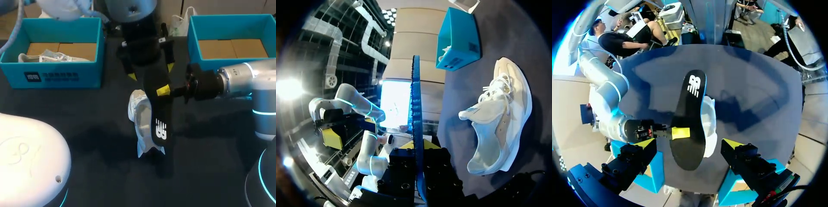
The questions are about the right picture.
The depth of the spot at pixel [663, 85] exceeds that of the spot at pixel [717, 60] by 6.5 cm.
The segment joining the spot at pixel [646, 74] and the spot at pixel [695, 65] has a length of 30.6 cm.
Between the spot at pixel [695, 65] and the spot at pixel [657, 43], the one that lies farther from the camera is the spot at pixel [657, 43].
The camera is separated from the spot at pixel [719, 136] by 41.4 cm.
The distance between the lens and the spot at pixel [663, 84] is 47.5 cm.
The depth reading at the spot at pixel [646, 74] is 50.1 cm.
